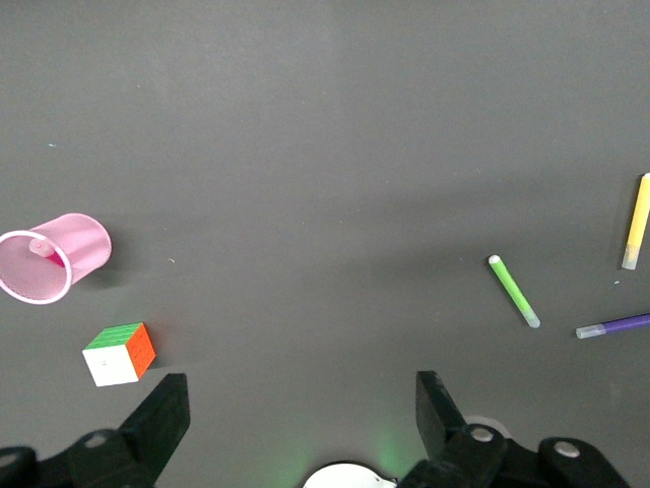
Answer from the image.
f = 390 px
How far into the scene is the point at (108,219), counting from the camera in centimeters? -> That's 52.2cm.
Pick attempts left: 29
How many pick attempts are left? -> 29 pick attempts
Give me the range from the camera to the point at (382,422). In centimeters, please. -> Estimated at 63.7cm.
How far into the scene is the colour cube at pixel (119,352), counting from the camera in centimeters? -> Close to 51.9cm.
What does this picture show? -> It shows a grey surface with a pink cup, a puzzle cube and some markers on it, with black gripper fingers at the bottom edge.
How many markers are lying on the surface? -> There are three markers on the surface.
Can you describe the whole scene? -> A plain grey surface is seen from above, with a pink cup lying on its side and a puzzle cube on the left. Green, yellow and purple markers lie on the right. Black gripper parts and a rounded white object show along the bottom edge.
